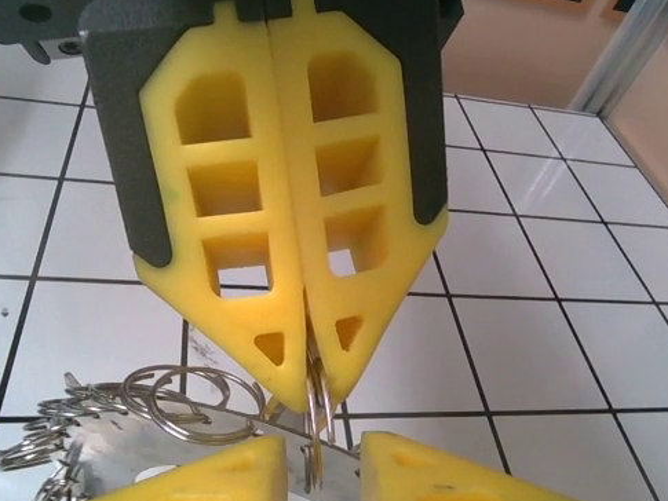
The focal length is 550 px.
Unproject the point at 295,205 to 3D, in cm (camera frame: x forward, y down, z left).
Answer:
(8.5, -0.7, 0.6)

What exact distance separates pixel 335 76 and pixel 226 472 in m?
0.062

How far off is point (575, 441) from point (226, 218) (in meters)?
0.361

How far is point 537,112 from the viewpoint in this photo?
0.678 metres

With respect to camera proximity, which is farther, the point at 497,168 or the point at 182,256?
the point at 497,168

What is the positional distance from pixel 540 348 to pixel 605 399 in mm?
56

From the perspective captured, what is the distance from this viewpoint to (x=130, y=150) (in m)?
0.079

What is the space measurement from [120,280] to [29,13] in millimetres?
291

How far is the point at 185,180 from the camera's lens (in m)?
0.081

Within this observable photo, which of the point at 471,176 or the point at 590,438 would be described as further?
the point at 471,176

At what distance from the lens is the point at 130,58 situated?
7.7cm

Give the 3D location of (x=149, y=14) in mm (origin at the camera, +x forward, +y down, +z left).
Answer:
(76, -33, 26)

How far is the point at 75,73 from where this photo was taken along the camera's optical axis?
1.678 ft

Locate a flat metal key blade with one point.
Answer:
(218, 423)

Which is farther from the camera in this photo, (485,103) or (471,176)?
(485,103)

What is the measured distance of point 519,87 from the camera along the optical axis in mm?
733

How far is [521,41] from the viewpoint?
68.5 cm

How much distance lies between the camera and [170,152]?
0.080m
